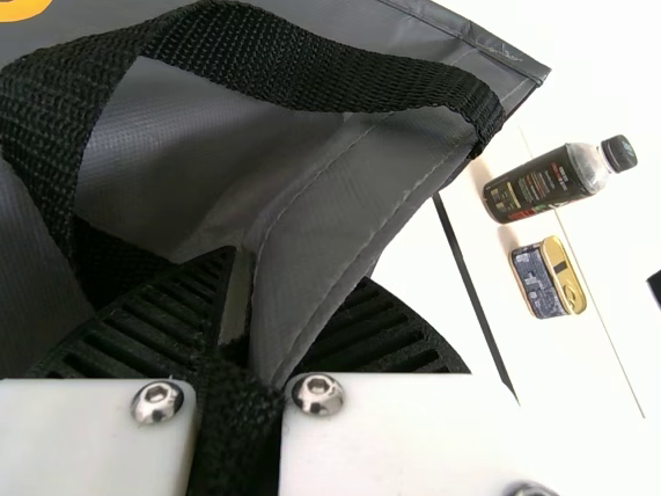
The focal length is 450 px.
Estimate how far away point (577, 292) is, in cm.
63.6
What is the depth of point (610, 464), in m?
0.56
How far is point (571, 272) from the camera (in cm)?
64.5
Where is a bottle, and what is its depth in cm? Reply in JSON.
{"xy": [566, 175], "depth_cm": 56.9}
